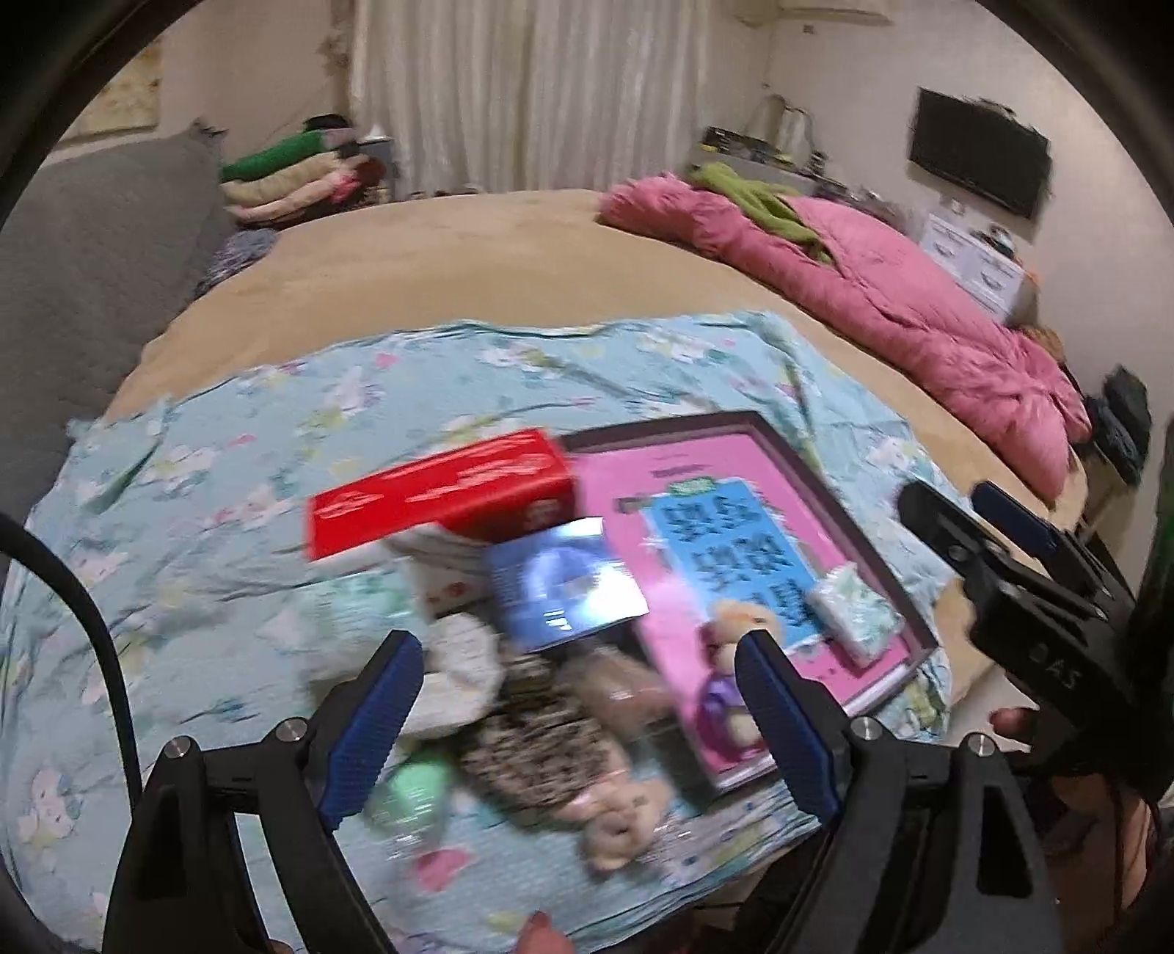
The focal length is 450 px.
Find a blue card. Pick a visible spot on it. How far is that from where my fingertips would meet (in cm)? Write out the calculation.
Where the fingertips would meet: at (581, 630), depth ~ 13.1 cm
Blue card: at (560, 583), depth ~ 25.1 cm
Ahead = object depth - fingertip depth = 25.1 - 13.1 = 12.0 cm
Right of the fingertips ~ -1.2 cm
Down from the fingertips ~ 0.4 cm
Straight-line distance = sqrt(ahead**2 + right**2 + down**2) = sqrt(12.0**2 + (-1.2)**2 + 0.4**2) = 12.1 cm
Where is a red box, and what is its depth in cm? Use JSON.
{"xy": [439, 492], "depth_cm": 26.5}
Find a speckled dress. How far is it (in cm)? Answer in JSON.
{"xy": [557, 742], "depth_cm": 21.2}
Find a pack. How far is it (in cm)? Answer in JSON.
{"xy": [855, 605], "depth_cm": 29.2}
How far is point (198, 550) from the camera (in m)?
0.292
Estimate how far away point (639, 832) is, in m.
0.182
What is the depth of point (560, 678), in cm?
22.5
